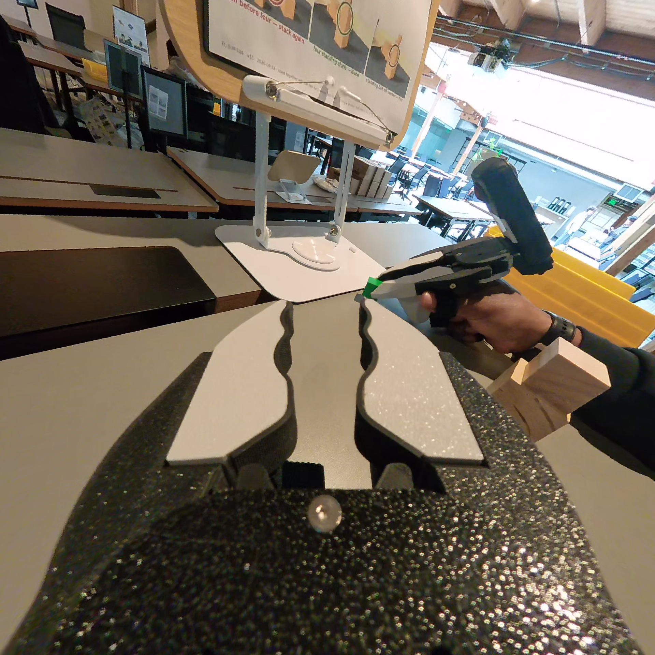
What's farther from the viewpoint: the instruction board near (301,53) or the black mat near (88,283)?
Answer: the instruction board
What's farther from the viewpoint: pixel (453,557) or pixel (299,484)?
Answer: pixel (299,484)
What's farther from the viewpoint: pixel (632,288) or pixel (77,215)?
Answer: pixel (77,215)
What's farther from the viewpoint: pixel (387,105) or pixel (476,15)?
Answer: pixel (476,15)
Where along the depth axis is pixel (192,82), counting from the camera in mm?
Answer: 2300 mm
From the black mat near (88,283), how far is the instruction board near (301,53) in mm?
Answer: 282 mm
